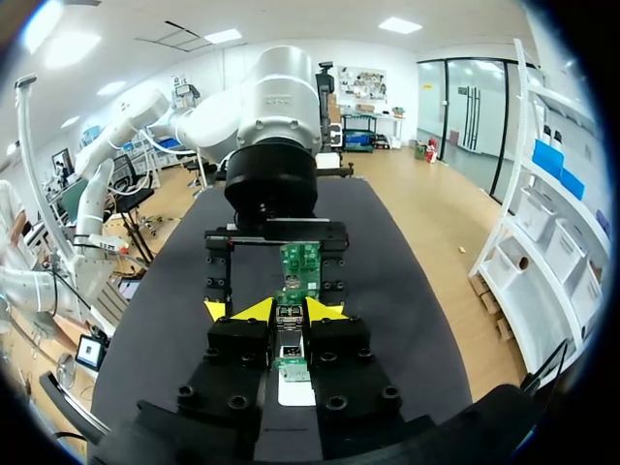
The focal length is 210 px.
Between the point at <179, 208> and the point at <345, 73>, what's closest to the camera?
the point at <179, 208>
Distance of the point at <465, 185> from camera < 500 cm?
yes
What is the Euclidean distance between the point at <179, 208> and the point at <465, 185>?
roughly 413 cm
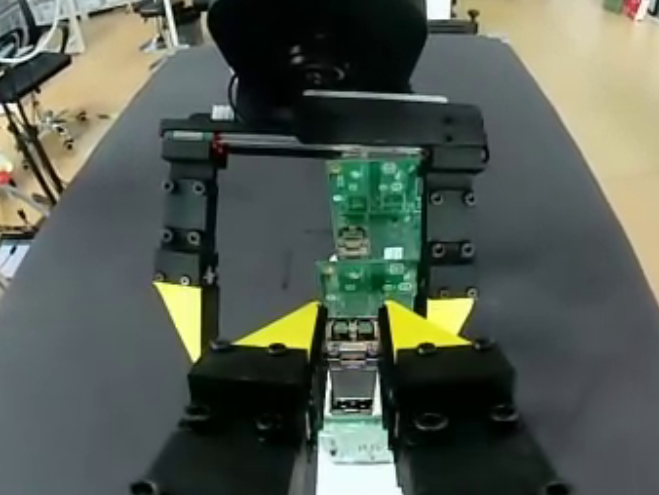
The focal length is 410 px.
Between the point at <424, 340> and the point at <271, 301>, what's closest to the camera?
the point at <424, 340>
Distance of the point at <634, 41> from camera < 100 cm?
no
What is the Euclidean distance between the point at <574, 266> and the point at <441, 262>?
roughly 26 cm
